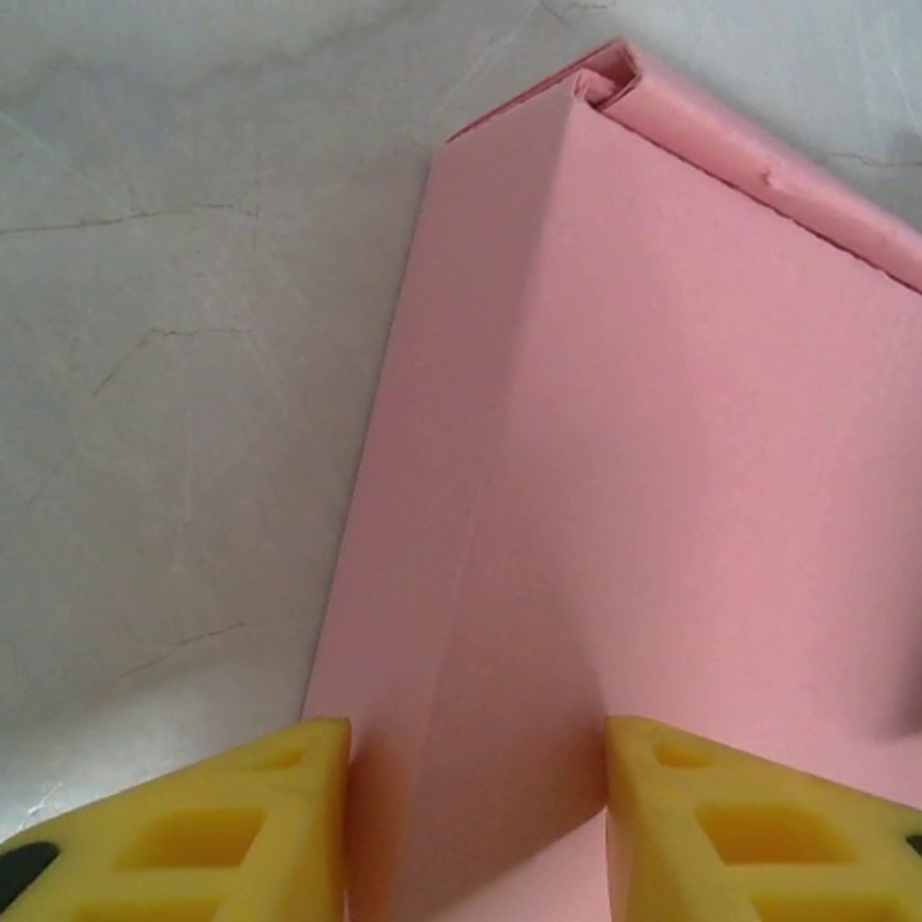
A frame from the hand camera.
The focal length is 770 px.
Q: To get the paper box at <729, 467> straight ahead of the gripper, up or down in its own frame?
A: up
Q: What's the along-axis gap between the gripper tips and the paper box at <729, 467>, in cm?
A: 2.1 cm
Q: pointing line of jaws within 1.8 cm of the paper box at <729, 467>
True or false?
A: false
